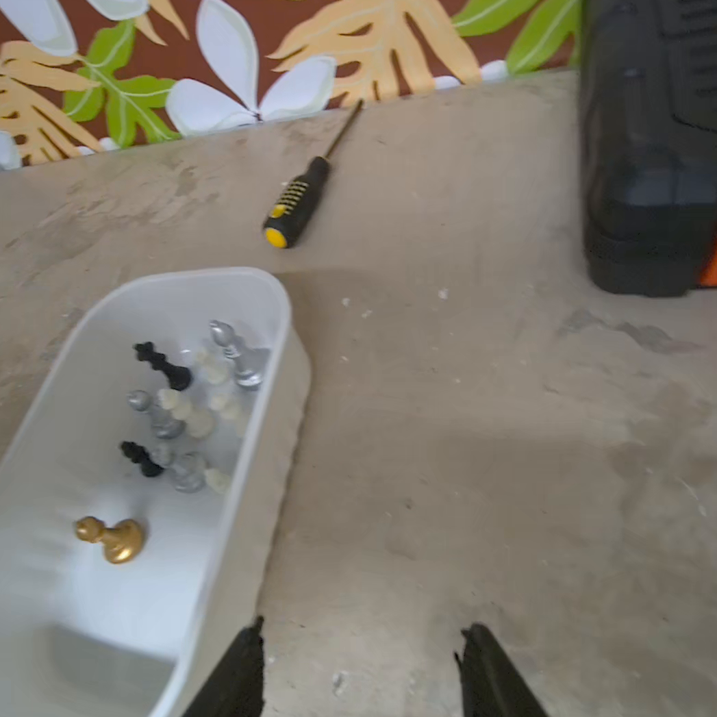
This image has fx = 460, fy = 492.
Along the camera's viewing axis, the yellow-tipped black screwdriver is 37.2 cm out.
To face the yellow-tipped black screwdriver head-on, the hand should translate 5.4 cm left and 4.4 cm up.
